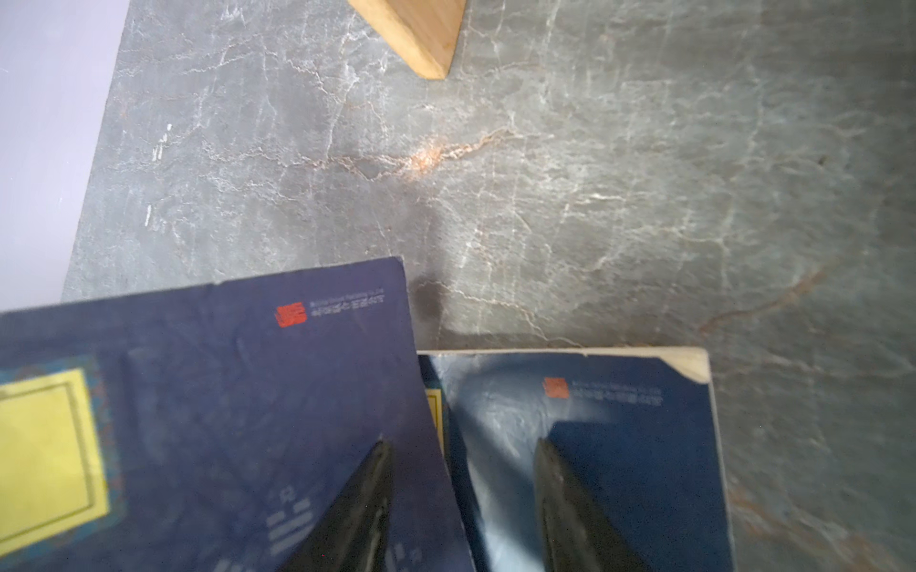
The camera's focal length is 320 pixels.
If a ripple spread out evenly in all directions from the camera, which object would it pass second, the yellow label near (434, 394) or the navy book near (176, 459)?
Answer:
the yellow label
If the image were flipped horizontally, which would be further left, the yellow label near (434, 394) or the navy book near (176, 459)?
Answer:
the yellow label
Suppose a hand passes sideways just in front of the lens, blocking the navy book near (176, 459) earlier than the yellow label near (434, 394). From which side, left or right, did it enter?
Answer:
left
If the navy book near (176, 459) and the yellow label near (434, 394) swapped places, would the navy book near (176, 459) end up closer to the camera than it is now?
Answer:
no
